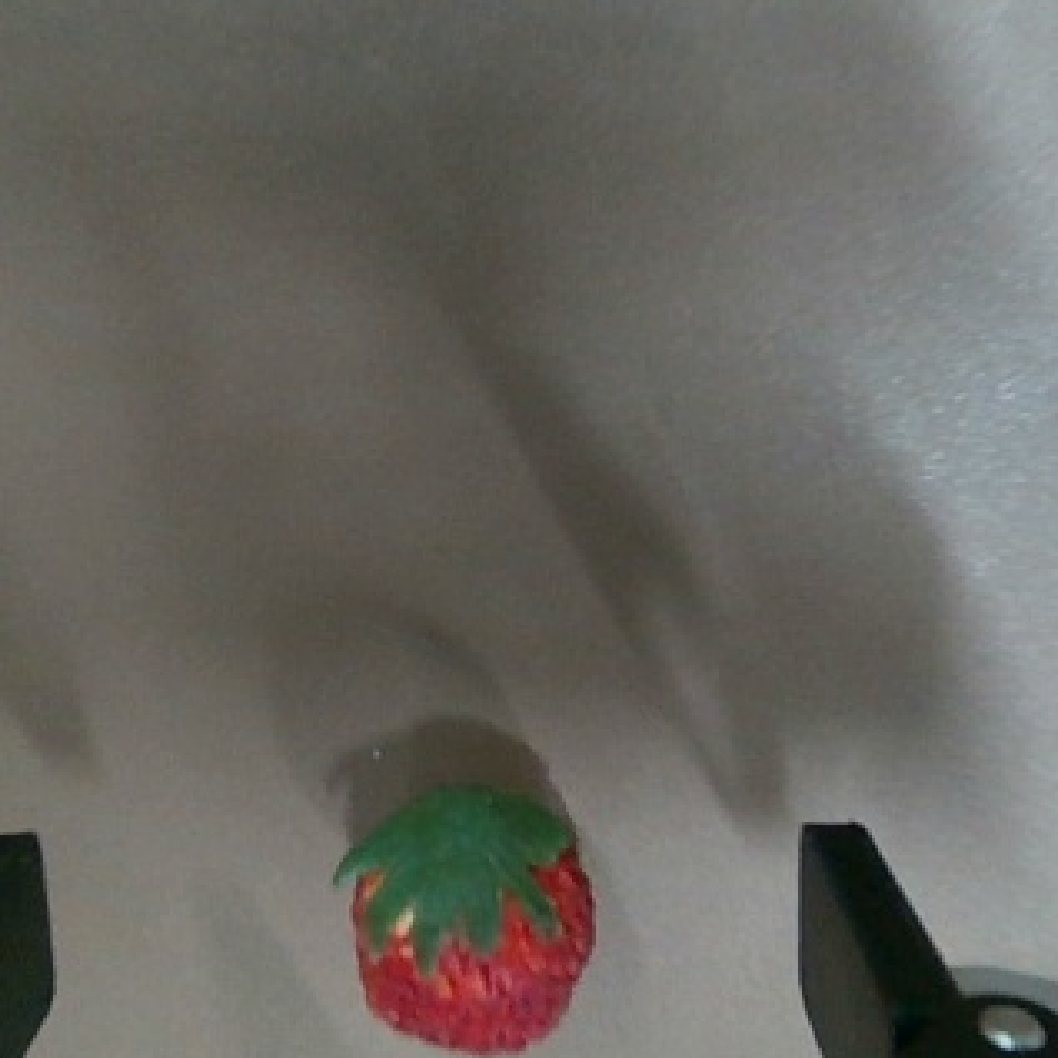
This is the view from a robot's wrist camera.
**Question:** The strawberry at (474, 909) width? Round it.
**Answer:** 0.03 m

